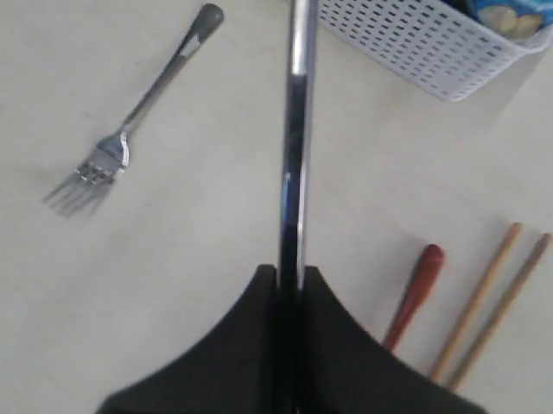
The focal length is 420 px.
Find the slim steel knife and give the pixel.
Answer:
(297, 154)

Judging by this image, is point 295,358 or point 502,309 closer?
point 295,358

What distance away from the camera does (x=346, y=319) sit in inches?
3.45

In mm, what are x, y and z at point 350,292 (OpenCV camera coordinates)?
(53, 73, 300)

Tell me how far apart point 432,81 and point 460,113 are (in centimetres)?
4.0

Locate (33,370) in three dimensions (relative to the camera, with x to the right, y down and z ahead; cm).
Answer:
(-15.2, 11.4, 26.9)

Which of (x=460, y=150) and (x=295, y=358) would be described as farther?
(x=460, y=150)

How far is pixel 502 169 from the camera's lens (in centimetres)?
34.1

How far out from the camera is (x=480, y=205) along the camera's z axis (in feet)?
1.08

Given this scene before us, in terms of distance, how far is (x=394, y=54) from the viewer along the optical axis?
13.30 inches

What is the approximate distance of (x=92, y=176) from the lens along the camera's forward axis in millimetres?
303

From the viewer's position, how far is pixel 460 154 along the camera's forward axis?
341 millimetres

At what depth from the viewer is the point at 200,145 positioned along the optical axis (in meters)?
0.32

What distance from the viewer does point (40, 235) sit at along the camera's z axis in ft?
0.95

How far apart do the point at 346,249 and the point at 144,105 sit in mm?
184

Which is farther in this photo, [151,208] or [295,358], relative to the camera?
[151,208]

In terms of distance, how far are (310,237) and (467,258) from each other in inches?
4.60

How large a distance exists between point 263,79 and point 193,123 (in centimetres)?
6.8
